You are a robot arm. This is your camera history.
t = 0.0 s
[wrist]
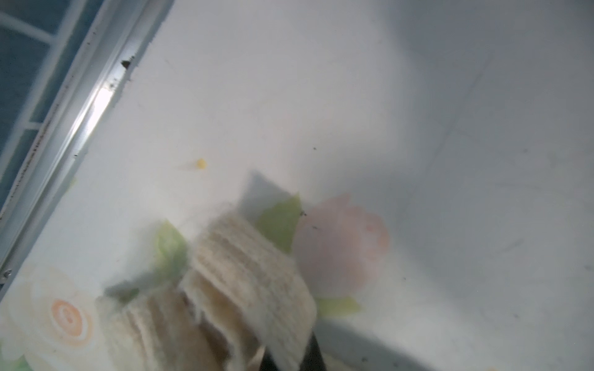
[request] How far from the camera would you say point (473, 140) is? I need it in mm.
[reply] About 77 millimetres
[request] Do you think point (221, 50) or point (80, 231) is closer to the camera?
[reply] Point (221, 50)
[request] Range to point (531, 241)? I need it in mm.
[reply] About 80 millimetres
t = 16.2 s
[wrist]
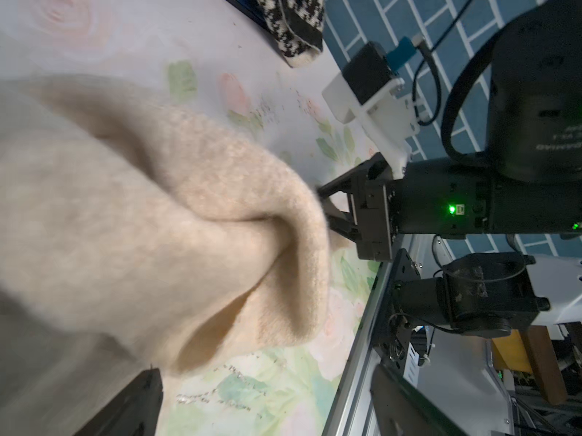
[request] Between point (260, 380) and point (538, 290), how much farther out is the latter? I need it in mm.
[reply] About 76 millimetres
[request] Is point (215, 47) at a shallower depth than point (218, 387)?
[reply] No
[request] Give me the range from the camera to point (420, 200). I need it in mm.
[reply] About 203 millimetres
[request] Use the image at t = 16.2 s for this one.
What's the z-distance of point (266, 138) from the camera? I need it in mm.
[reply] About 291 millimetres
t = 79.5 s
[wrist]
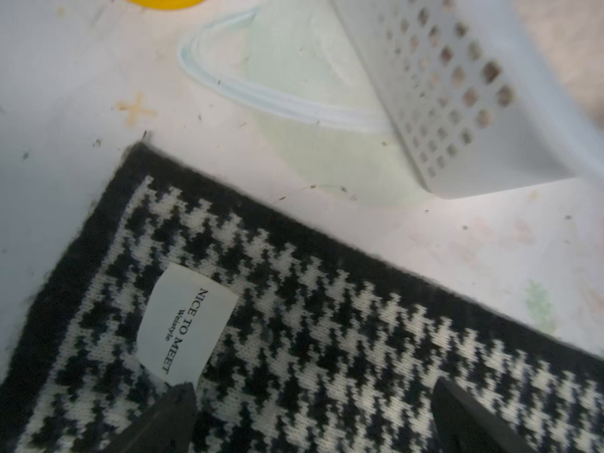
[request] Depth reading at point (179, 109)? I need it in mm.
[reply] About 173 millimetres
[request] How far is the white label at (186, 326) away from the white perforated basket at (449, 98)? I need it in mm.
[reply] About 166 millimetres
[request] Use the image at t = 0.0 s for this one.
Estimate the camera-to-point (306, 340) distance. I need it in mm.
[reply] About 73 millimetres
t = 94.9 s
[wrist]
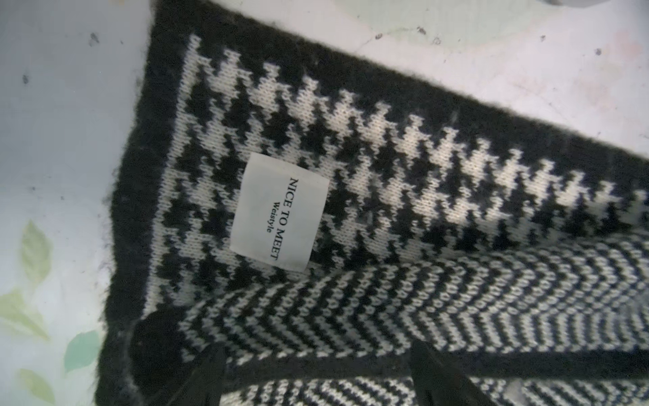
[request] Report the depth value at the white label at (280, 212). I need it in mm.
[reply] About 115 millimetres
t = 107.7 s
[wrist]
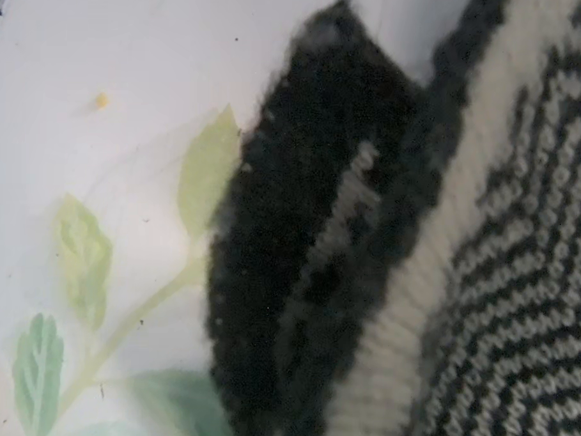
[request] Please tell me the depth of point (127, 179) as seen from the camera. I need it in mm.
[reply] About 154 millimetres
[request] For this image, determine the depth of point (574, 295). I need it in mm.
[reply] About 104 millimetres
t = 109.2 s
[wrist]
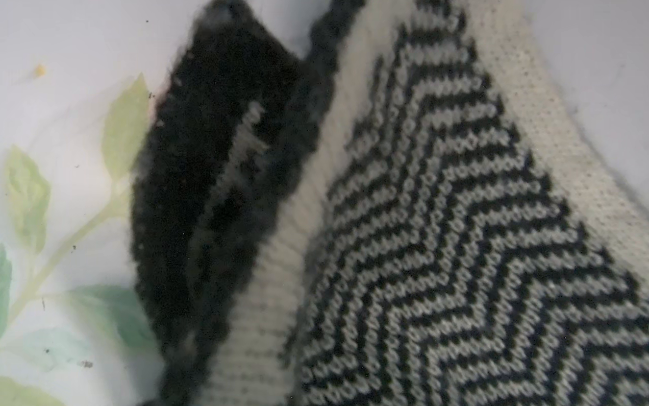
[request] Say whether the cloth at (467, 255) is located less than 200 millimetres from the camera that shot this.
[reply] Yes
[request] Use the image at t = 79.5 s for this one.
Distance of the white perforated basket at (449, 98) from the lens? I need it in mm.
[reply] About 109 millimetres
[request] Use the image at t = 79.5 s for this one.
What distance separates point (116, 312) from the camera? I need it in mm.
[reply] About 139 millimetres
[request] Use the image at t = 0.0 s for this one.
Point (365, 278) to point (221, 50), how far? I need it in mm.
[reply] About 109 millimetres
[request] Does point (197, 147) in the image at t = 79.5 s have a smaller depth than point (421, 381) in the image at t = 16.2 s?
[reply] Yes
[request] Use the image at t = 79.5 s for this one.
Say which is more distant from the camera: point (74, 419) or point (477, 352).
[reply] Point (477, 352)
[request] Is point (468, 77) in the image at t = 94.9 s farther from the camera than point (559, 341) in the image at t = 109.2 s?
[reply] No
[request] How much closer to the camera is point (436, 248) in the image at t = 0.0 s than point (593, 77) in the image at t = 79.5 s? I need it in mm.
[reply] 33 millimetres
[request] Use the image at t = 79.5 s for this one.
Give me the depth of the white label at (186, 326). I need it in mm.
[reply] About 140 millimetres
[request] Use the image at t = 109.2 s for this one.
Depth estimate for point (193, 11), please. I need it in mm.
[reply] About 116 millimetres
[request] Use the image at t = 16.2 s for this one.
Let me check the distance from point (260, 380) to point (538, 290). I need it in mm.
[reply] About 304 millimetres
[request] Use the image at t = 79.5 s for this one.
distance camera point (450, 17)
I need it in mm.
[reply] About 93 millimetres
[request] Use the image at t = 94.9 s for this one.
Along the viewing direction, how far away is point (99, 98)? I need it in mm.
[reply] About 105 millimetres
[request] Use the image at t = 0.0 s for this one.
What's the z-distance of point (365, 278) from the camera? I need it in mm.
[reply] About 92 millimetres
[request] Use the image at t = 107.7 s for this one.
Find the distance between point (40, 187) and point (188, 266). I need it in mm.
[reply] About 60 millimetres
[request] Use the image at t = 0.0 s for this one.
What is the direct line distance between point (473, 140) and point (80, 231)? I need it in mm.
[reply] About 189 millimetres
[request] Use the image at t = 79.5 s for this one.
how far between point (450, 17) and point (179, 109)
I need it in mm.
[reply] About 156 millimetres
